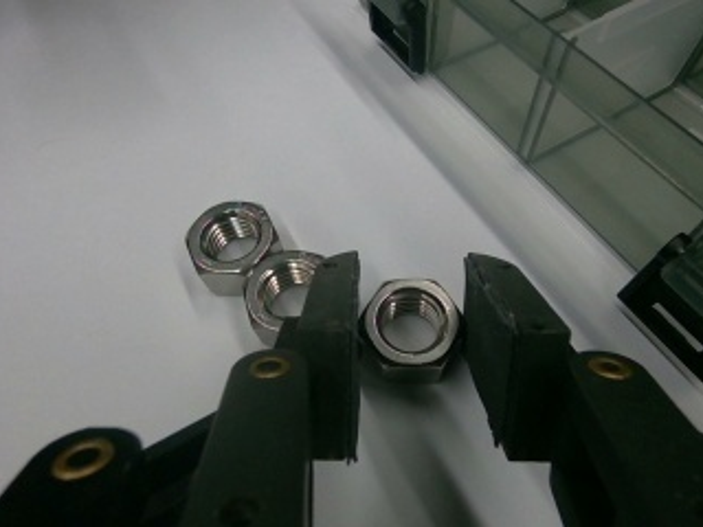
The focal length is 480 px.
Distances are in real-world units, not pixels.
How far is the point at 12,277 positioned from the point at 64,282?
1.5cm

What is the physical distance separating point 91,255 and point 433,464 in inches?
4.09

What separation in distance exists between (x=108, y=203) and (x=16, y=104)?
0.200 ft

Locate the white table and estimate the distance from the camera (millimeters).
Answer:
[51,141], 155 millimeters

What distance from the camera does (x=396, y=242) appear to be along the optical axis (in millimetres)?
127

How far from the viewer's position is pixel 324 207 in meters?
0.135

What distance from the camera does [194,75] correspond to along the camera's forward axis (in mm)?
166

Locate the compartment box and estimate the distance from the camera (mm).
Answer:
(609, 141), 100 mm

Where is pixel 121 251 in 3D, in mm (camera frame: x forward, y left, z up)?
(132, 62, 3)

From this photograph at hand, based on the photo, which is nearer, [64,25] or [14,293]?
[14,293]

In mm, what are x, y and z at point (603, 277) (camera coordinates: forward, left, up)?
(118, -64, -4)

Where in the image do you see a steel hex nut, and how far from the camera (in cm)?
[411, 326], 10.0 cm

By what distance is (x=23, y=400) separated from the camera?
114 mm

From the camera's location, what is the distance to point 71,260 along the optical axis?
5.20 inches

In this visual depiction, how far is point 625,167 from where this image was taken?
3.93 inches

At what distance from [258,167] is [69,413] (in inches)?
3.13

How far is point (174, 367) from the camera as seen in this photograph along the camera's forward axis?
11.5 cm

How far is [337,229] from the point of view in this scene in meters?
0.131

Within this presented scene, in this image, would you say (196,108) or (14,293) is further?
(196,108)

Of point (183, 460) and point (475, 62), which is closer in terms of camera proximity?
point (183, 460)
